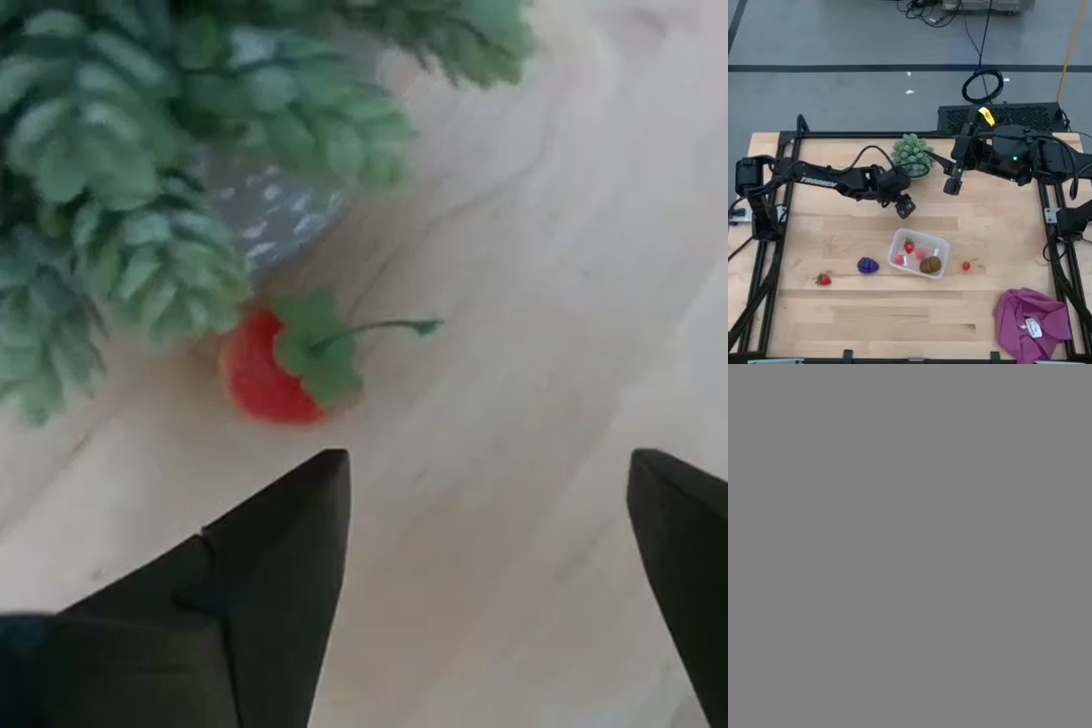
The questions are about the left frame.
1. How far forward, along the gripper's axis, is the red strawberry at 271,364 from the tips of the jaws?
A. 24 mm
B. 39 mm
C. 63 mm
B
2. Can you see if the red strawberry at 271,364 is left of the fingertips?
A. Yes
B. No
A
